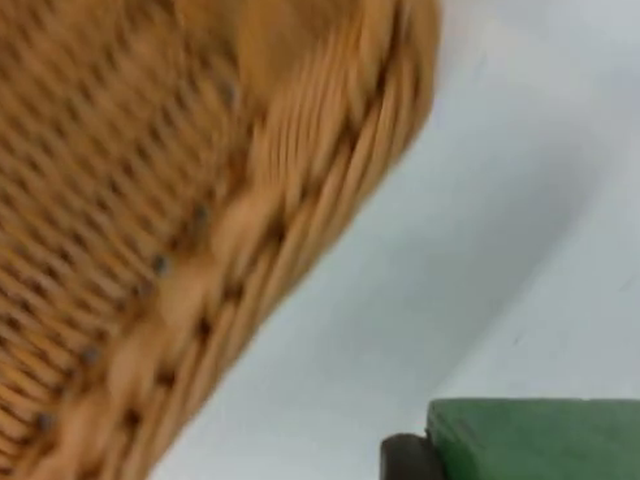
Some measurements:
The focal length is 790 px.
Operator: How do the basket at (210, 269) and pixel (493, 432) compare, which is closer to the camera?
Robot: Of the basket at (210, 269) and pixel (493, 432), the shallower in depth is pixel (493, 432).
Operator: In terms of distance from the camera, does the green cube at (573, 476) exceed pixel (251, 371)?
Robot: No
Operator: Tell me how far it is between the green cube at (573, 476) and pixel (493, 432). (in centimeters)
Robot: The straight-line distance between the green cube at (573, 476) and pixel (493, 432) is 2.0 centimeters.
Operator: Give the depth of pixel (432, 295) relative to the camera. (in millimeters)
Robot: The estimated depth of pixel (432, 295) from the camera is 217 millimeters.
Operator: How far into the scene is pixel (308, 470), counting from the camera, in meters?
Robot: The camera is separated from pixel (308, 470) by 0.212 meters.
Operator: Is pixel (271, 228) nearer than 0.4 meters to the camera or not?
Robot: Yes
